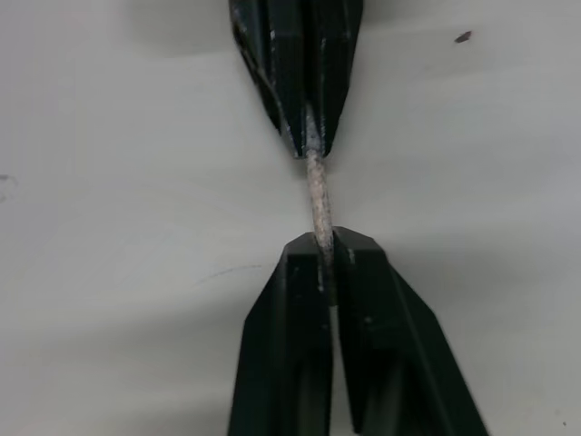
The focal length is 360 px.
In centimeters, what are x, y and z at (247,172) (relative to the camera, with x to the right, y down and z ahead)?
(-1.3, -1.3, 10.8)

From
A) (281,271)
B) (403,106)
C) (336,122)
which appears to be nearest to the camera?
(281,271)

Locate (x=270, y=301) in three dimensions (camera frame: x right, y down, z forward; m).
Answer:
(-0.004, 0.017, 0.070)

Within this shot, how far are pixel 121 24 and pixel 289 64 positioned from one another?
0.241ft

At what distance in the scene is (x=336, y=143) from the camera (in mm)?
109

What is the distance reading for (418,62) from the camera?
4.76 inches

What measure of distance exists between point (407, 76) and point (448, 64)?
18mm

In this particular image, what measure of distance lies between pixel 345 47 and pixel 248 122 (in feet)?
0.125

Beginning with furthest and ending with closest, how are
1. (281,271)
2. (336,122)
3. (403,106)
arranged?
(403,106), (336,122), (281,271)

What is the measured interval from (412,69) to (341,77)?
4.4 cm

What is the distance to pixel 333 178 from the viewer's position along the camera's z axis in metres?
0.107

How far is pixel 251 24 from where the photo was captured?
83 millimetres

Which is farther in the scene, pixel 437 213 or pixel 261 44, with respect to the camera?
pixel 437 213

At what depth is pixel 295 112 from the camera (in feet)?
0.290

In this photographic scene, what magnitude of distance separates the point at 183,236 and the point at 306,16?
2.71 inches

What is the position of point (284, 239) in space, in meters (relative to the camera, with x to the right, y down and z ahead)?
(-0.002, 0.007, 0.103)

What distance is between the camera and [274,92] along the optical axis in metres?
0.085

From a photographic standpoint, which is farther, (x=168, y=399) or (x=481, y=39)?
(x=481, y=39)

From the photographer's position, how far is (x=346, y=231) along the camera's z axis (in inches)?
3.78

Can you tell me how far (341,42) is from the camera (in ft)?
0.282

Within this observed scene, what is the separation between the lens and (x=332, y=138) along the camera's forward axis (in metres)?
0.097

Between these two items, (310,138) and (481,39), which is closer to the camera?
(310,138)

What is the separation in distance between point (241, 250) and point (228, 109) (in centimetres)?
4.5
